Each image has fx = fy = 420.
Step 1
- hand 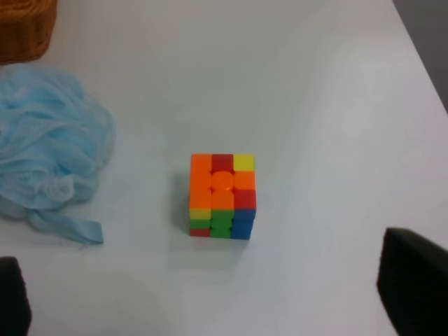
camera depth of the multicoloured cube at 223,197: 299 millimetres.
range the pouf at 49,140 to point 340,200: 237 millimetres.
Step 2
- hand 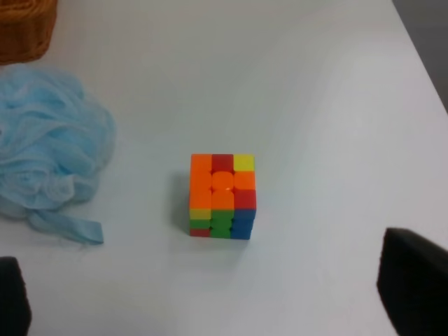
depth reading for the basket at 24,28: 411 millimetres.
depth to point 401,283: 108 millimetres.
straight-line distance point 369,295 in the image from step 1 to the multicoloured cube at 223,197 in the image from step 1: 130 millimetres.
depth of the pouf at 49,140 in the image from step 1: 323 millimetres.
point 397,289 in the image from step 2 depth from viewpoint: 110 millimetres.
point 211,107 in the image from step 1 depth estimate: 412 millimetres.
